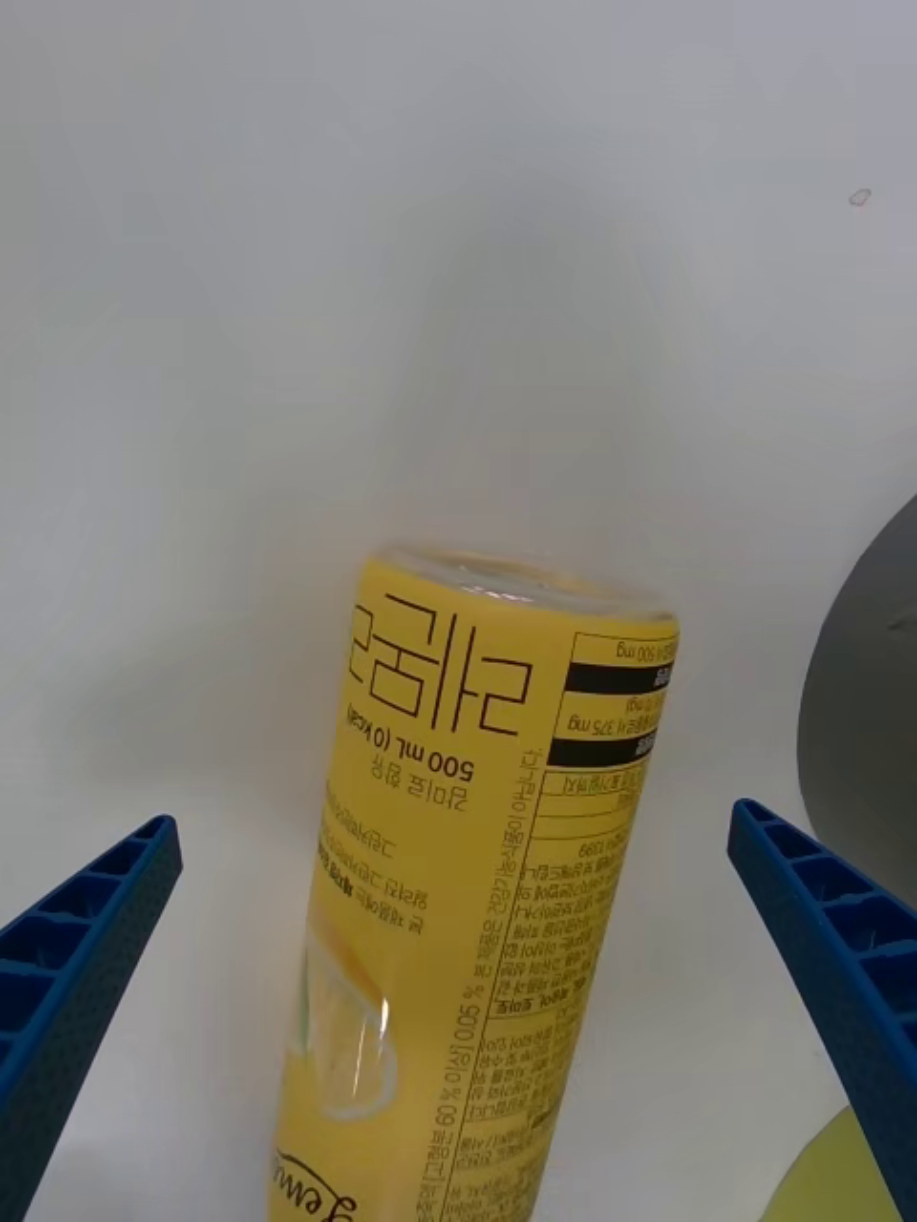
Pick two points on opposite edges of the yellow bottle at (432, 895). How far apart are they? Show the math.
Actual size ≈ 5.8 cm
Opposite edges: (314, 877), (606, 923)
Size in pixels = √((606 - 314)² + (923 - 877)²) = 296 px
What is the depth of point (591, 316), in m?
0.174
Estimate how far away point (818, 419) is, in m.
0.197
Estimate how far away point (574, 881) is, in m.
0.133
